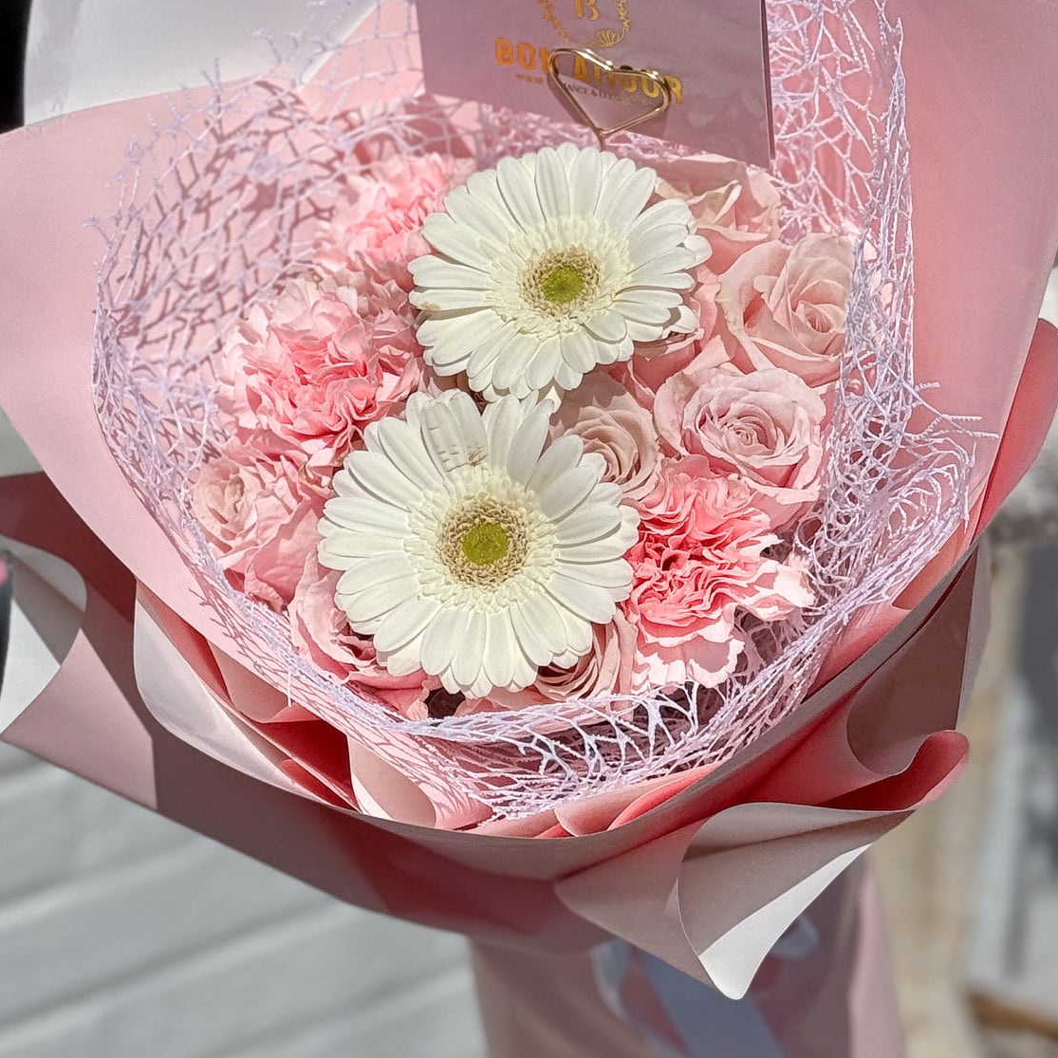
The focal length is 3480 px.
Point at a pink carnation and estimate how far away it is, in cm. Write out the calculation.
Location: (311, 377)
Edges: (225, 421), (412, 327)
Span in pixels = √((412 − 225)² + (421 − 327)²) = 209 px
Physical span ≈ 5.5 cm
Depth = focal length × physical span ÷ span in pixels = 3480 × 5.5 ÷ 209 = 91.6 cm
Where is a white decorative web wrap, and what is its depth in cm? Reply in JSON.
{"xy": [345, 120], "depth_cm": 97.7}
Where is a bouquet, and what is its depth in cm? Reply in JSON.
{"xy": [543, 438], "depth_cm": 88.2}
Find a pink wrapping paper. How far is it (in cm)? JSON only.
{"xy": [306, 773], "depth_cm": 91.9}
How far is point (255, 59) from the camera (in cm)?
99.3
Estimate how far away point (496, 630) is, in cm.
87.9
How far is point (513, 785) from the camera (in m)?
0.898
